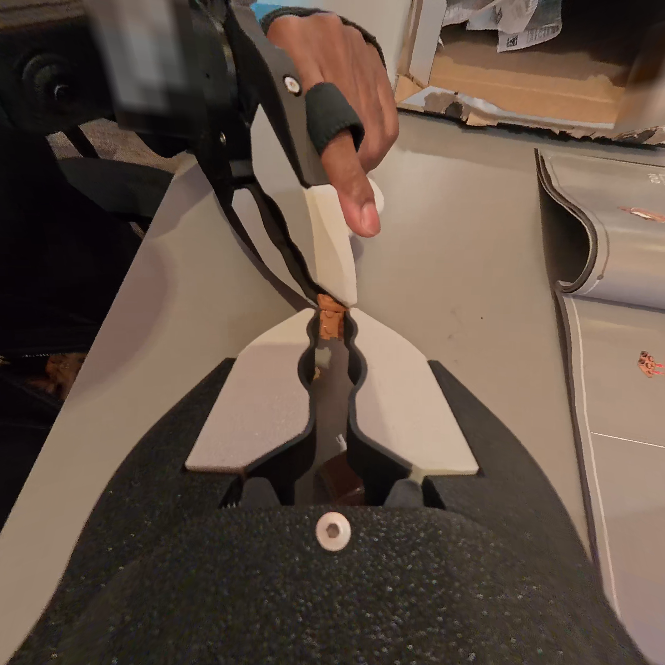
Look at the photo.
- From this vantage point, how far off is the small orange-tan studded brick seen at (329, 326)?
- 5.5 inches.
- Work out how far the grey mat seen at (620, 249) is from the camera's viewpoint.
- 6.8 inches.
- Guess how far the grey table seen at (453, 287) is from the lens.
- 8.0 inches.
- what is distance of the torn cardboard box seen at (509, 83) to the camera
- 11.9 inches.
